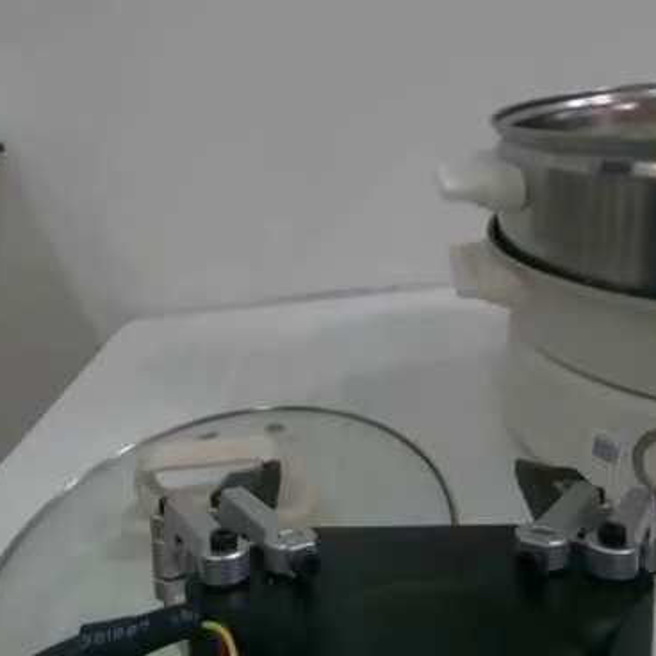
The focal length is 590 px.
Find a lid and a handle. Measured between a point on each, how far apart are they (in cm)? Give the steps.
Lid: at (72, 576), depth ≈ 35.1 cm
Handle: at (480, 180), depth ≈ 33.2 cm
Offset across the image ≈ 33.5 cm
Depth offset = 35.1 - 33.2 = 1.9 cm
Total distance = √(offset across the image² + depth offset²) = √(33.5² + 1.9²) = 33.6 cm
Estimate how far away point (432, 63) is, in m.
0.610
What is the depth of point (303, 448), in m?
0.441
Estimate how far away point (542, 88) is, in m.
0.622
